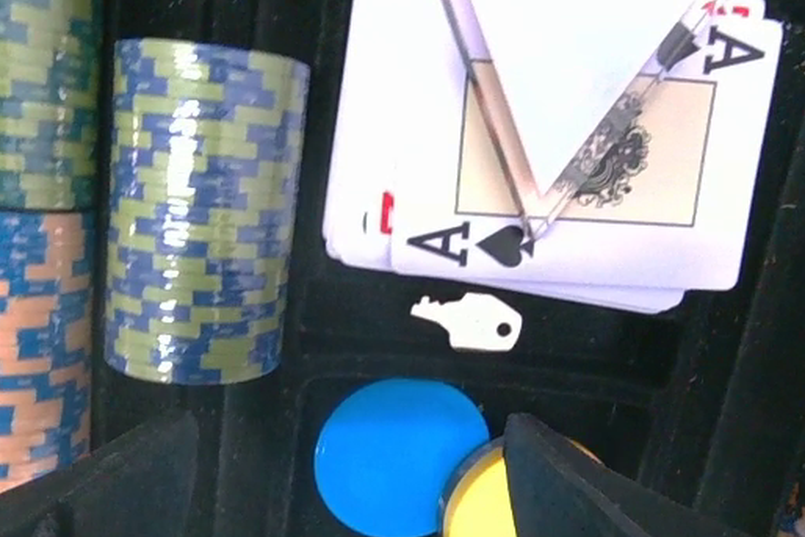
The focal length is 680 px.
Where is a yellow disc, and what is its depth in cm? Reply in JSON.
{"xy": [478, 528], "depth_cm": 18.4}
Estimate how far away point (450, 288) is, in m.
0.18
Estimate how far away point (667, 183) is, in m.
0.16
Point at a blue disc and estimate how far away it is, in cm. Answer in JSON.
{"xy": [403, 429], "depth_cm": 18.5}
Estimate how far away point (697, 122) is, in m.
0.16
